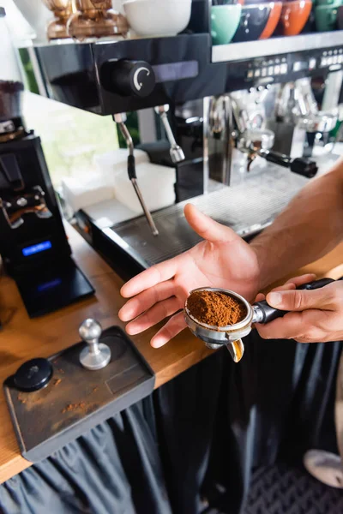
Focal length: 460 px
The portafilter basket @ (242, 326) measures 8.2cm across.
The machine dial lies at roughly 65.2cm from the camera.
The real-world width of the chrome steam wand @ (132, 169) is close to 1.2cm.
